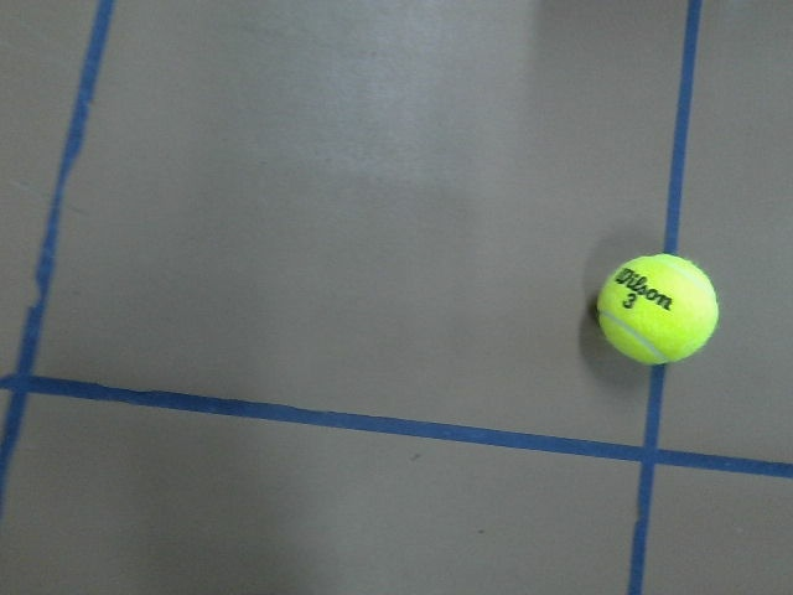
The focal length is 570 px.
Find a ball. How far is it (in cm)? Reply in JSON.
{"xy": [657, 303], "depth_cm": 32.5}
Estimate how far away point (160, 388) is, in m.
0.34
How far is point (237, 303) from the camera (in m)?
0.35
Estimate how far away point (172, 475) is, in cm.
33.5
